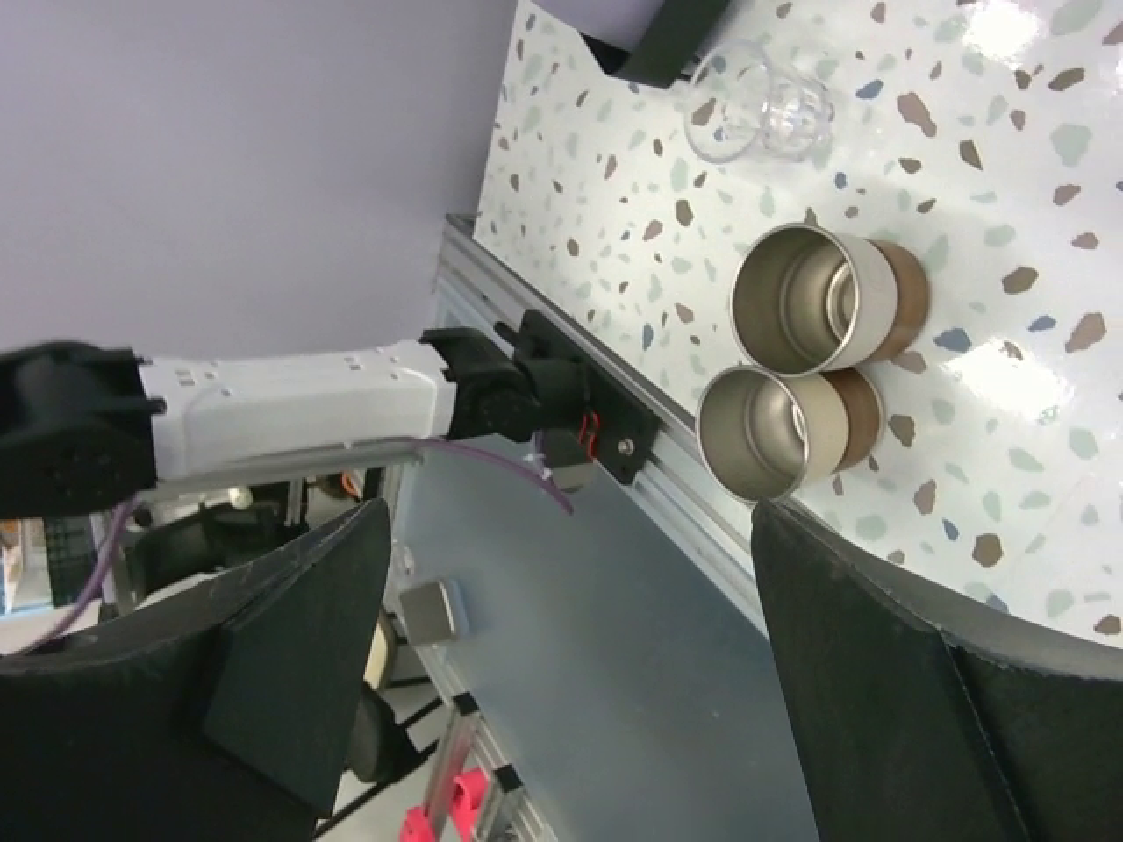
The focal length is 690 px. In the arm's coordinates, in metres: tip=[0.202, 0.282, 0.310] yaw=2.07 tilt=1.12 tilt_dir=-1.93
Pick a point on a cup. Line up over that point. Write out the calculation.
Cup: at (774, 434)
Where the gripper would land: (1073, 421)
Offset right in the picture ≈ -0.151 m
Offset up in the picture ≈ -0.019 m
Picture right, in the arm's axes = (cos(yaw), sin(yaw)) = (cos(2.07), sin(2.07)) = (-0.479, 0.878)
Picture up, in the arm's axes = (-sin(yaw), cos(yaw)) = (-0.878, -0.479)
Move = offset right × picture right + offset up × picture up = -0.151 × (-0.479, 0.878) + (-0.019) × (-0.878, -0.479) = (0.089, -0.123) m
Target = tip + move = (0.202, 0.282) + (0.089, -0.123) = (0.291, 0.159) m
Distance to move = √(0.089² + (-0.123)²) = 0.152 m
Already lined up (within 0.02 m)? 0.152 ≥ 0.02, so no
